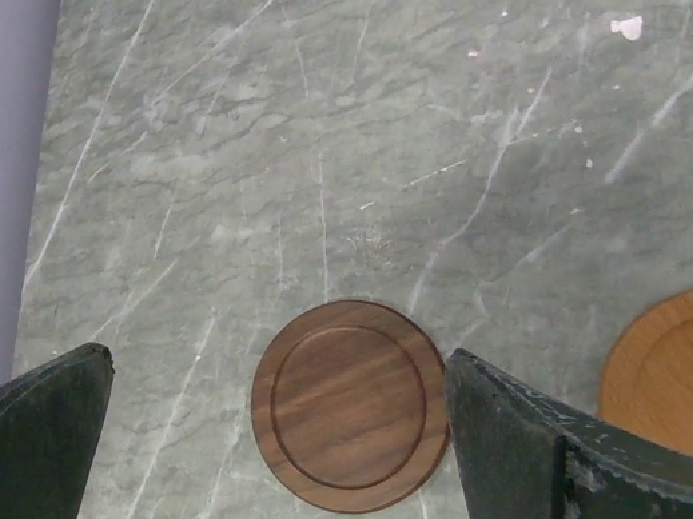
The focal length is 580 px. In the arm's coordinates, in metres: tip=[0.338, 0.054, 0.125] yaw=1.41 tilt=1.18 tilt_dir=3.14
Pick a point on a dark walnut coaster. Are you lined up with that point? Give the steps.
Dark walnut coaster: at (347, 387)
Spot straight below the gripper: (373, 390)
Error right in the picture ≈ -0.011 m
Error up in the picture ≈ 0.001 m
Picture right, in the arm's axes = (cos(yaw), sin(yaw)) = (cos(1.41), sin(1.41)) = (0.160, 0.987)
Picture up, in the arm's axes = (-sin(yaw), cos(yaw)) = (-0.987, 0.160)
Move = error right · picture right + error up · picture up = -0.011 · (0.160, 0.987) + 0.001 · (-0.987, 0.160) = (-0.003, -0.011) m
Goal = tip + move = (0.338, 0.054) + (-0.003, -0.011) = (0.335, 0.043) m
Distance to move = √((-0.003)² + (-0.011)²) = 0.011 m
Lined up (within 0.02 m)? 0.011 < 0.02, so yes
